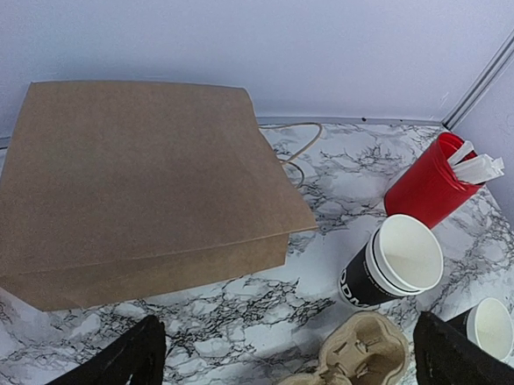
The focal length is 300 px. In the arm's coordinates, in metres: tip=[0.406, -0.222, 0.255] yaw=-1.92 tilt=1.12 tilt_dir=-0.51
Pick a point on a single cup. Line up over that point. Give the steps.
Single cup: pixel (487, 327)
Spot straight below the gripper: (219, 362)
Offset right in the picture ≈ 0.327 m
Offset up in the picture ≈ 0.015 m
Picture right, in the arm's axes = (cos(yaw), sin(yaw)) = (cos(-1.92), sin(-1.92)) = (-0.342, -0.940)
Picture up, in the arm's axes = (-sin(yaw), cos(yaw)) = (0.940, -0.342)
Move = offset right × picture right + offset up × picture up = 0.327 × (-0.342, -0.940) + 0.015 × (0.940, -0.342) = (-0.098, -0.313) m
Goal = tip + move = (0.406, -0.222) + (-0.098, -0.313) = (0.308, -0.535) m
Length of the move = √((-0.098)² + (-0.313)²) = 0.328 m
Lined up before moving (within 0.02 m)? 0.328 ≥ 0.02, so no
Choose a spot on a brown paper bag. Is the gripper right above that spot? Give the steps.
Brown paper bag: pixel (140, 174)
Spot straight below the gripper: (219, 362)
Offset right in the picture ≈ -0.104 m
Offset up in the picture ≈ 0.152 m
Picture right, in the arm's axes = (cos(yaw), sin(yaw)) = (cos(-1.92), sin(-1.92)) = (-0.342, -0.940)
Picture up, in the arm's axes = (-sin(yaw), cos(yaw)) = (0.940, -0.342)
Move = offset right × picture right + offset up × picture up = -0.104 × (-0.342, -0.940) + 0.152 × (0.940, -0.342) = (0.178, 0.046) m
Goal = tip + move = (0.406, -0.222) + (0.178, 0.046) = (0.584, -0.176) m
Length of the move = √(0.178² + 0.046²) = 0.184 m
Lined up (within 0.02 m)? 0.184 ≥ 0.02, so no
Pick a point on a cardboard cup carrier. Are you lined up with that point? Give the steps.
Cardboard cup carrier: pixel (364, 358)
Spot straight below the gripper: (219, 362)
Offset right in the picture ≈ 0.180 m
Offset up in the picture ≈ 0.006 m
Picture right, in the arm's axes = (cos(yaw), sin(yaw)) = (cos(-1.92), sin(-1.92)) = (-0.342, -0.940)
Picture up, in the arm's axes = (-sin(yaw), cos(yaw)) = (0.940, -0.342)
Move = offset right × picture right + offset up × picture up = 0.180 × (-0.342, -0.940) + 0.006 × (0.940, -0.342) = (-0.056, -0.171) m
Goal = tip + move = (0.406, -0.222) + (-0.056, -0.171) = (0.350, -0.393) m
Length of the move = √((-0.056)² + (-0.171)²) = 0.180 m
Lined up (within 0.02 m)? 0.180 ≥ 0.02, so no
